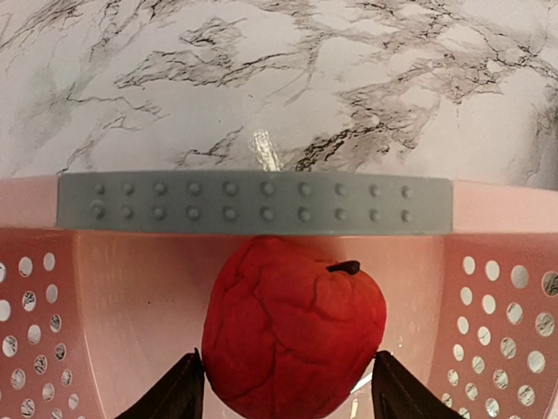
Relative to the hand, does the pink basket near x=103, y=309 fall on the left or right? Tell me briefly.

Easy: left.

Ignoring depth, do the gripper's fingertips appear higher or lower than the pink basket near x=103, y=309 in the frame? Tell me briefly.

In the frame, the gripper's fingertips appear lower than the pink basket near x=103, y=309.

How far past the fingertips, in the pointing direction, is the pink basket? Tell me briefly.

1.2 in.

